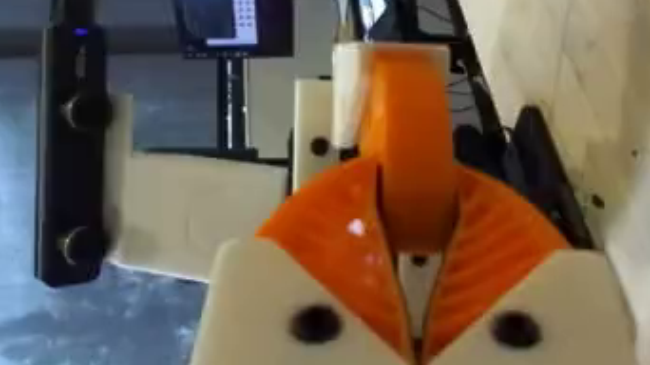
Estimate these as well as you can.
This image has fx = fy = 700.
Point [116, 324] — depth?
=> approximately 2.38 metres
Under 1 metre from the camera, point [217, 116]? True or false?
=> false
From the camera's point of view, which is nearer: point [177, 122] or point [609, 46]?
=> point [609, 46]
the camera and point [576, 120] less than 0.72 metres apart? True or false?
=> true
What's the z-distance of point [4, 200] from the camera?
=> approximately 2.54 metres
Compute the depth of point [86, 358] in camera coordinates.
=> approximately 2.33 metres
